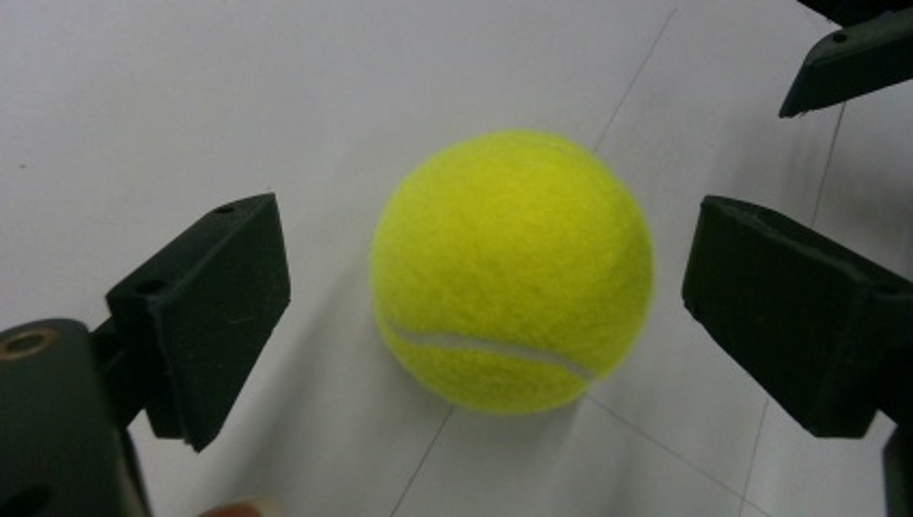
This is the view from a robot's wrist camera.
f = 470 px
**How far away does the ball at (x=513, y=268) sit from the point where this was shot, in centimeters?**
8.4

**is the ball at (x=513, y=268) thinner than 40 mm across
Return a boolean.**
false

